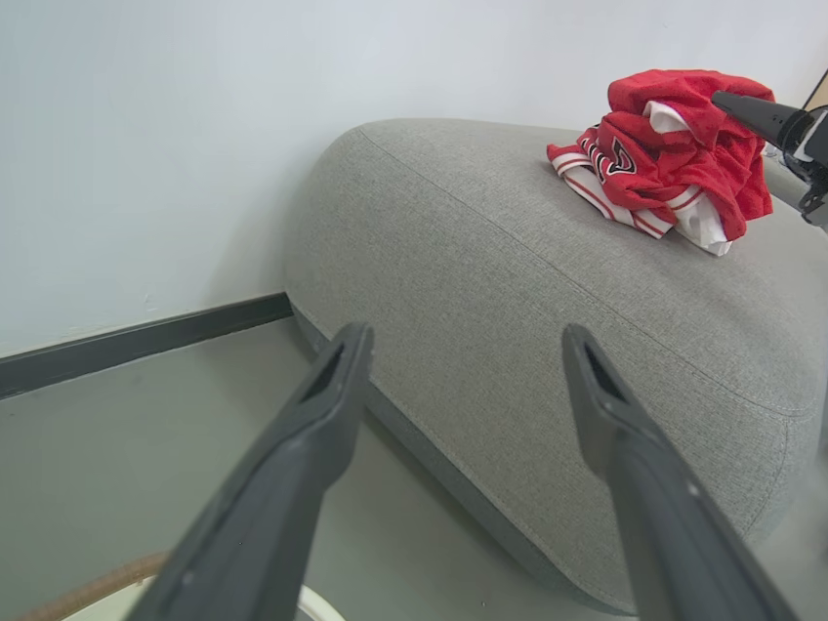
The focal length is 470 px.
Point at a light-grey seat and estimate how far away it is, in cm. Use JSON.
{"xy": [538, 271], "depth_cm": 38.5}
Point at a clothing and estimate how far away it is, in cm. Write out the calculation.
Location: (665, 159)
Endpoints: (548, 159), (761, 163)
Span in pixels = √((761 - 548)² + (163 - 159)²) = 213 px
True span ≈ 19.9 cm
Distance = focal length · true span / span in pixels = 470 · 19.9 / 213 = 43.9 cm
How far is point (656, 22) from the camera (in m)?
0.885
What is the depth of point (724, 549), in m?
0.065
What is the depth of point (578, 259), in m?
0.389
